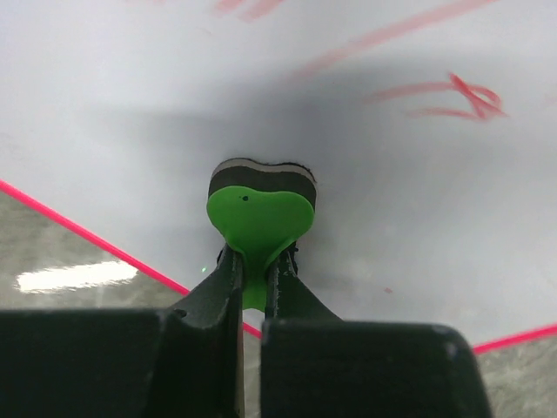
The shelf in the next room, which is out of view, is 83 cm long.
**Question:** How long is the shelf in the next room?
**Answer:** The shelf in the next room is 83 cm long.

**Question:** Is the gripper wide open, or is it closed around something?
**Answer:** The gripper is closed around a green-topped object.

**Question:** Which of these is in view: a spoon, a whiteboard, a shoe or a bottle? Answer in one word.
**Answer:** Whiteboard

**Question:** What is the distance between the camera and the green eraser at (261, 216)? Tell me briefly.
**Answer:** 0.106 metres from the camera.

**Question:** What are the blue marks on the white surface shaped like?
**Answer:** The marks on the white surface are red rather than blue, and they look like loose strokes and a small looped scribble.

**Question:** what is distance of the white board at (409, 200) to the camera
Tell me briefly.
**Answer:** The camera is 0.124 metres from the white board at (409, 200).

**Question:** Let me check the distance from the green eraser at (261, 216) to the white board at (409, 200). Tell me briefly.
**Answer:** About 0.056 metres, straight-line.

